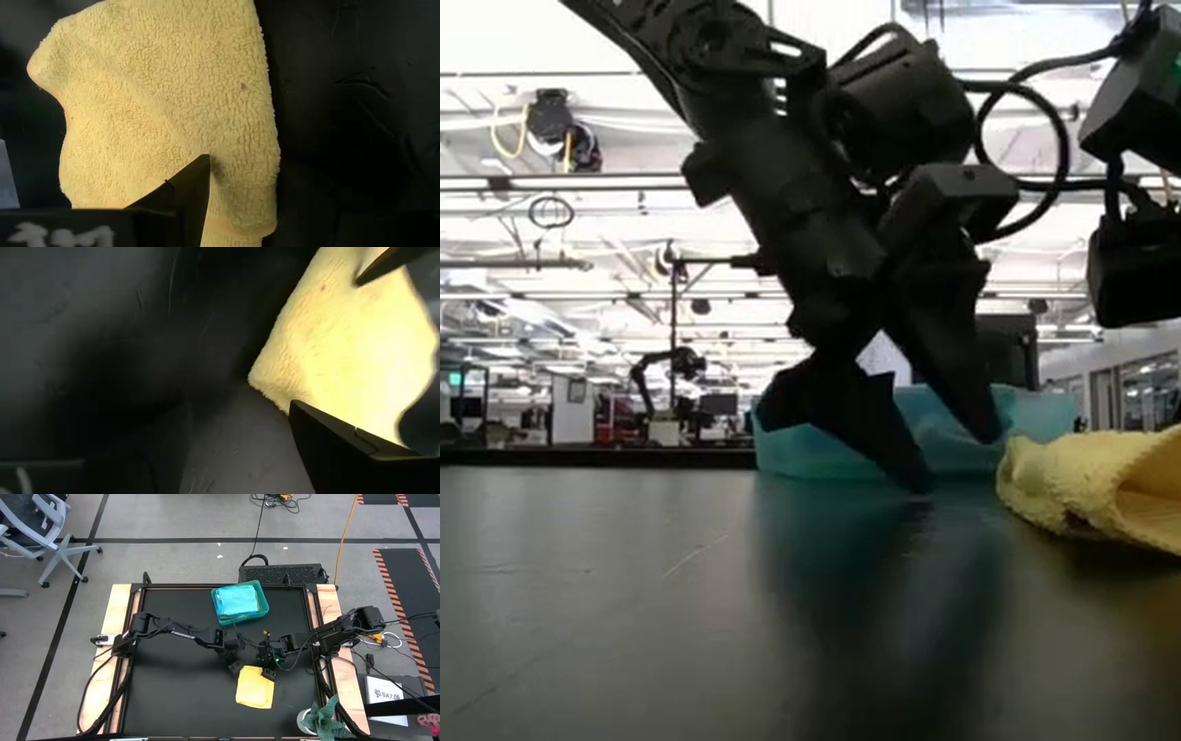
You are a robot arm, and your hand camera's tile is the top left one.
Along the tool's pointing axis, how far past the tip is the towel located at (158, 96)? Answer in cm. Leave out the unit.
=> 1.5
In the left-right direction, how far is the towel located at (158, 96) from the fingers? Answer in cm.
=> left 4.2
